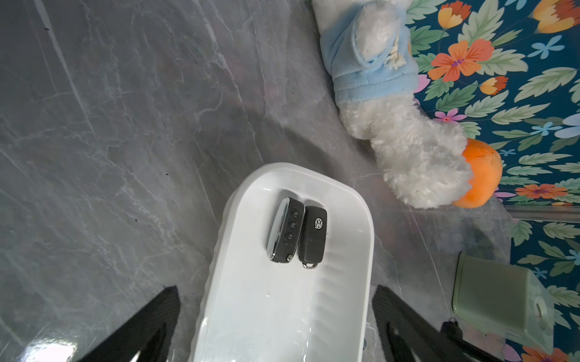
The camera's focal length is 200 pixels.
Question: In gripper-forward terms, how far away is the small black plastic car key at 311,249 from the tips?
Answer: ~11.6 cm.

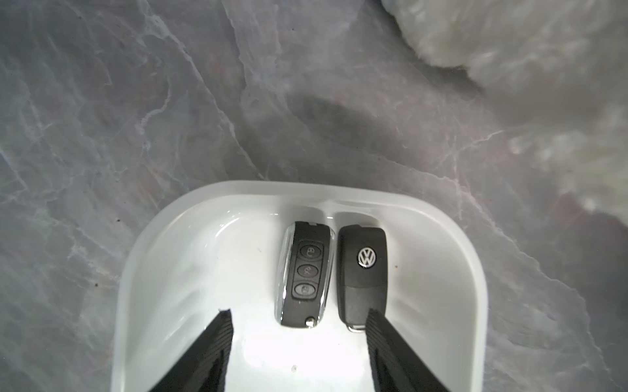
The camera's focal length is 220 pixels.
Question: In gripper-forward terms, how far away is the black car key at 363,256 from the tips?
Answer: ~5.0 cm.

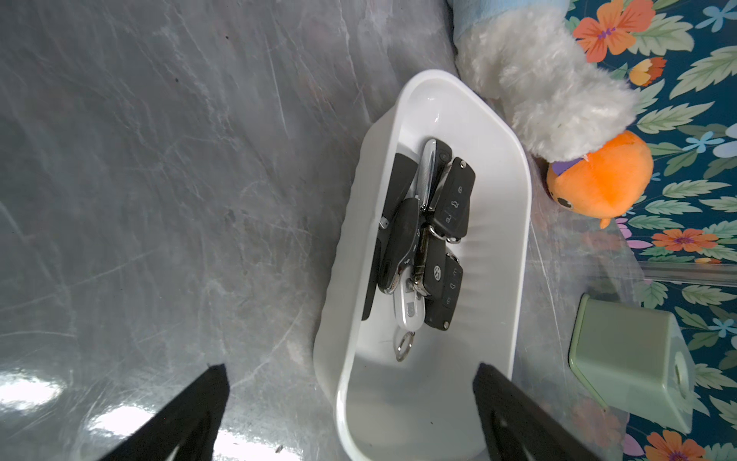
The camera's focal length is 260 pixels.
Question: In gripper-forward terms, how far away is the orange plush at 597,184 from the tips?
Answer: ~24.5 cm.

